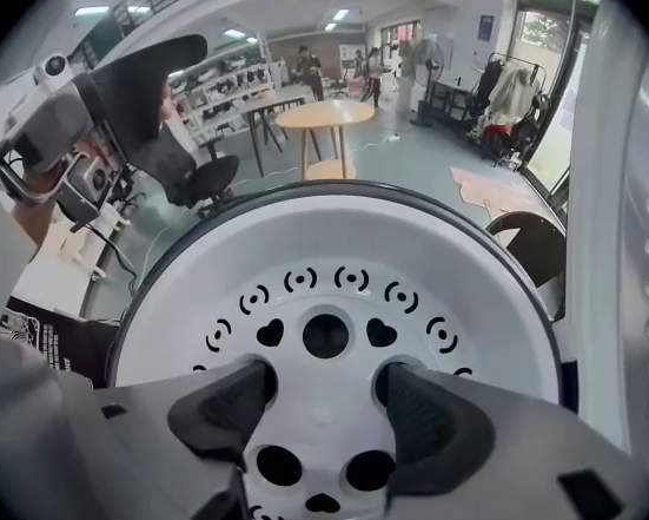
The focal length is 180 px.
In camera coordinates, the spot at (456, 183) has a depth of 169cm.
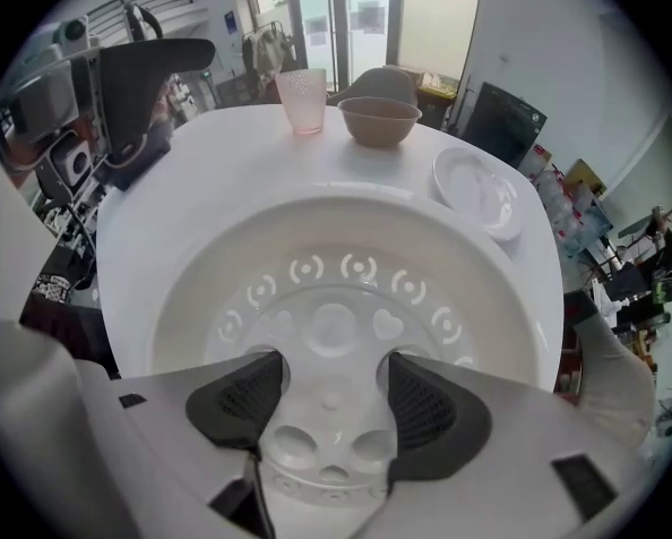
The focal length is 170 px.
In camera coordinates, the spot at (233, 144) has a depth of 31cm.
